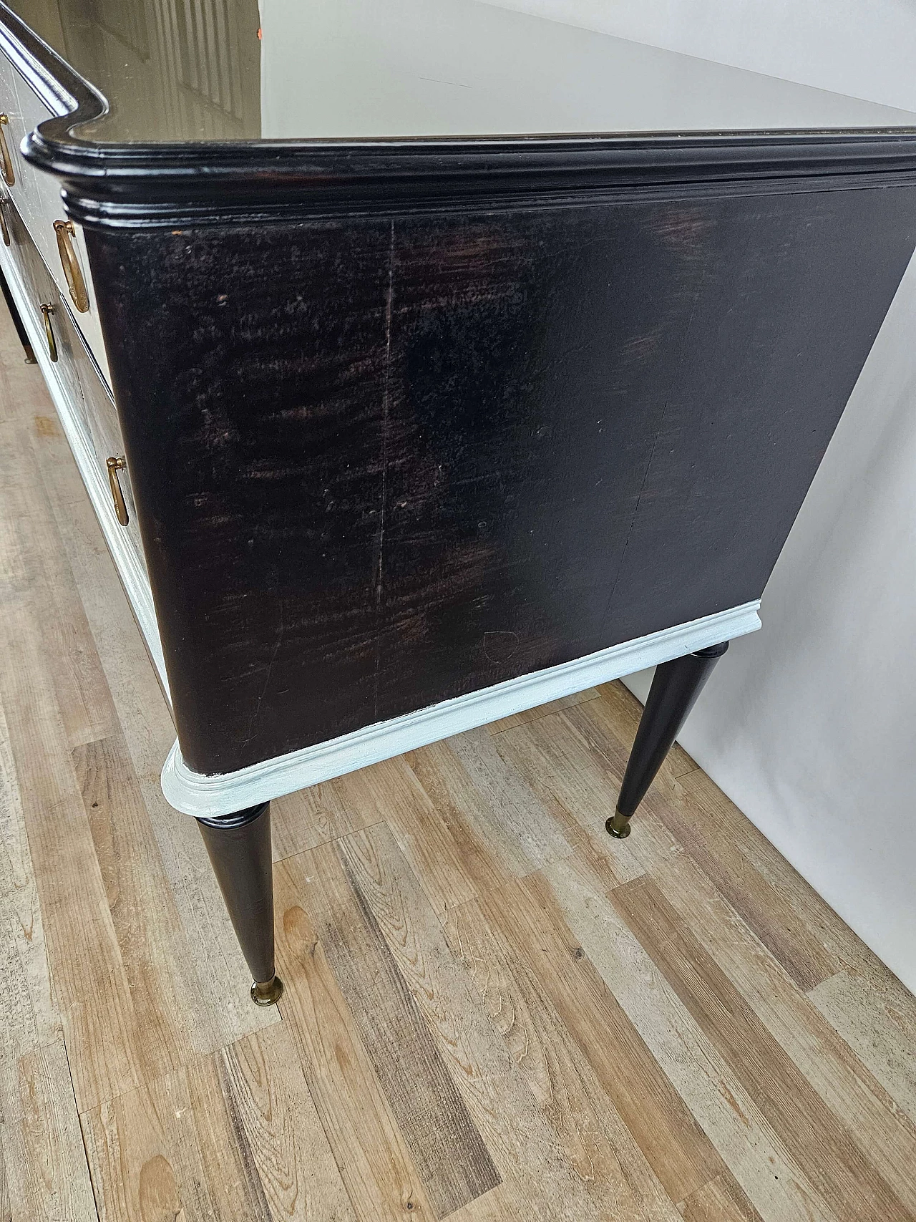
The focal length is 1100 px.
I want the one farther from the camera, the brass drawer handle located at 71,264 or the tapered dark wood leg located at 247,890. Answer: The tapered dark wood leg
